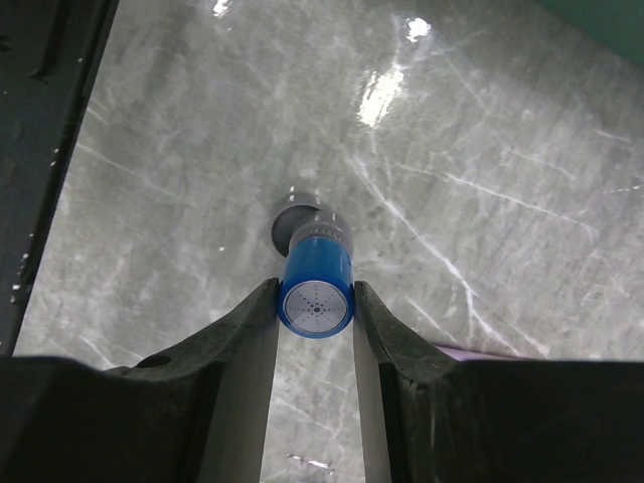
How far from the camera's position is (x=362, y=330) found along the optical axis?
105 mm

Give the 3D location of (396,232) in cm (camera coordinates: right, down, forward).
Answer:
(3.6, -0.3, 21.3)

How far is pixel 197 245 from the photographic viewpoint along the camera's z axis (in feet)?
0.680

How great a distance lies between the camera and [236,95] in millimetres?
181

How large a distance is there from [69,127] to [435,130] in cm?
17.2

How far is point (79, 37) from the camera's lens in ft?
0.549

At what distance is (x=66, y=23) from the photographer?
16.5 centimetres

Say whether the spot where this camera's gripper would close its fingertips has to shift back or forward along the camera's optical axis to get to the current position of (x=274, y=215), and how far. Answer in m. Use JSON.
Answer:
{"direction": "forward", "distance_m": 0.055}

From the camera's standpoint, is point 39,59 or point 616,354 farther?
point 616,354

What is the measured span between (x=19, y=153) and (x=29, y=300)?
0.081 metres

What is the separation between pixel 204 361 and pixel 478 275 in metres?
0.188

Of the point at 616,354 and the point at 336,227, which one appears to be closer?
the point at 336,227

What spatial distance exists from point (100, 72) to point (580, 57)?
0.727ft

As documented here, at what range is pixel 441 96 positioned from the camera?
188mm

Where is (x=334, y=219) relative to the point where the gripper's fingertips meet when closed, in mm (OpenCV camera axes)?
(8, -28, 44)

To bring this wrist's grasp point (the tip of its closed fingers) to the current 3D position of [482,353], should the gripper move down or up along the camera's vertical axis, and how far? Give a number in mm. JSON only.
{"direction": "down", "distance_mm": 53}

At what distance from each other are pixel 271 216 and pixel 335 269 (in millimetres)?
78

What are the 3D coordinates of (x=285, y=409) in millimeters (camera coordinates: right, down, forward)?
(-8, 30, 69)

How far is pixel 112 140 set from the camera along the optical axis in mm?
185

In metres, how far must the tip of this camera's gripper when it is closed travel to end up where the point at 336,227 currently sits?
0.038

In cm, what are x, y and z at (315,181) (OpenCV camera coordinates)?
(-0.7, -2.9, 19.9)

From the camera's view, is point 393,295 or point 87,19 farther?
point 393,295

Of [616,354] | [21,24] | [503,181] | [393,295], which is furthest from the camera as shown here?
[616,354]

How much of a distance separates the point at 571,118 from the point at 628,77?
3.1cm

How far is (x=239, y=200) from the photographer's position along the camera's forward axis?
200 mm

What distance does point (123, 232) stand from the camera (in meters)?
0.202

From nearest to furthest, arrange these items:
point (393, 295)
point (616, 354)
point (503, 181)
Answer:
1. point (503, 181)
2. point (393, 295)
3. point (616, 354)
